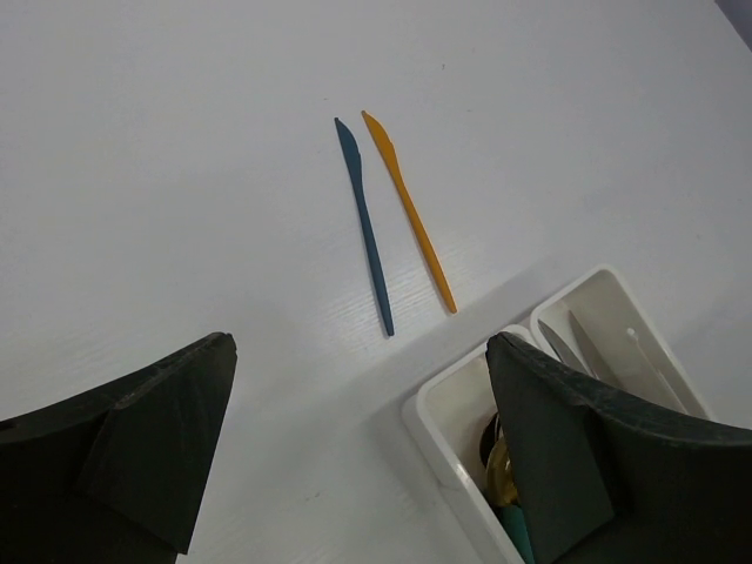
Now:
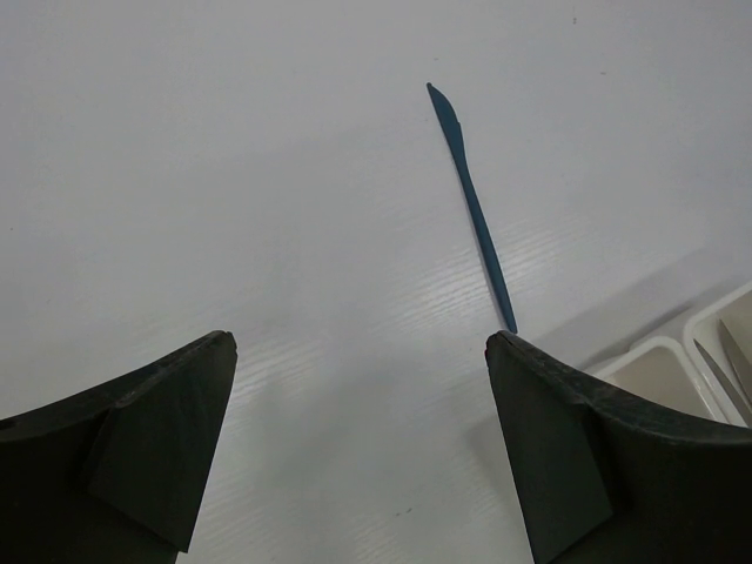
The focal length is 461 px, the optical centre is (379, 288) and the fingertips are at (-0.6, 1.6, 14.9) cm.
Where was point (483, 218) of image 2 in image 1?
[373, 238]
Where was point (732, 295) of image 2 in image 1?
[572, 285]
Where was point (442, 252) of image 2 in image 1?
[339, 267]
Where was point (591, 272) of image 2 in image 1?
[464, 277]
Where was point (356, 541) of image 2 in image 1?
[285, 534]
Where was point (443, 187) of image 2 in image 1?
[342, 212]
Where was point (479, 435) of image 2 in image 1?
[377, 424]
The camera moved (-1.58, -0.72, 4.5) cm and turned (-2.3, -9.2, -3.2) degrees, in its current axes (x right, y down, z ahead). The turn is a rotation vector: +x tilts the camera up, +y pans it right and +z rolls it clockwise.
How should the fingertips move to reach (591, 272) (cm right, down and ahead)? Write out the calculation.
Same point in image 1: (464, 277)
Lens distortion: small
With the camera's turn undone = (464, 277) rotated by (2.3, 9.2, 3.2) degrees = (545, 265)
Disparity in x = 545 − 591 = -46 px
Pixels from centre = 545 − 379 = 166 px
Depth = (focal length × move right − pixels from centre × move ahead) ÷ disparity = (461 × (-1.58) − 166 × 4.5) ÷ (-46) = (-728.38 − 747) ÷ (-46) = -1475.38 ÷ (-46) = 32.1 cm
Right of the camera = (x − centre x) × depth ÷ focal length = (591 − 379) × 32.1 ÷ 461 = 14.8 cm
Down from the camera = (y − centre y) × depth ÷ focal length = (272 − 288) × 32.1 ÷ 461 = -1.1 cm
From the fingertips = (right, down, depth) − fingertips = (14.8, -1.1, 32.1) − (-0.6, 1.6, 14.9) = (15.4, -2.7, 17.2) cm
If I closed now, would that point be between the fingertips? no
